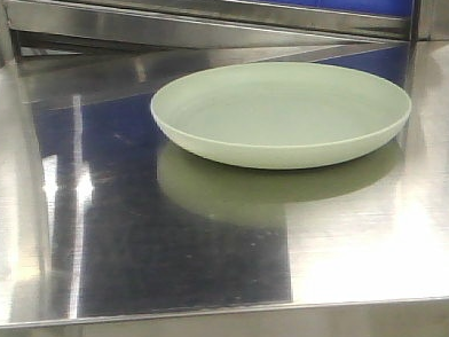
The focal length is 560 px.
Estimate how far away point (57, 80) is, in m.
0.79
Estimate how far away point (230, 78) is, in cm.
58.5
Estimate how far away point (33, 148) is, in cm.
85.9
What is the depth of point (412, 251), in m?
0.33
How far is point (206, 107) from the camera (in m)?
0.55
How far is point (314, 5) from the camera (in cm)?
85.3
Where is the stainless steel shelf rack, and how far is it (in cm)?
(13, 17), 75.4 cm
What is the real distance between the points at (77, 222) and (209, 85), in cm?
24.4
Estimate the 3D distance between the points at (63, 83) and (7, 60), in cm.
7.8
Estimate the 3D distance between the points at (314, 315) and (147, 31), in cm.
58.0
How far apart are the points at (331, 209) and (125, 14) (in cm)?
49.1
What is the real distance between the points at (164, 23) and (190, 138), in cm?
40.9
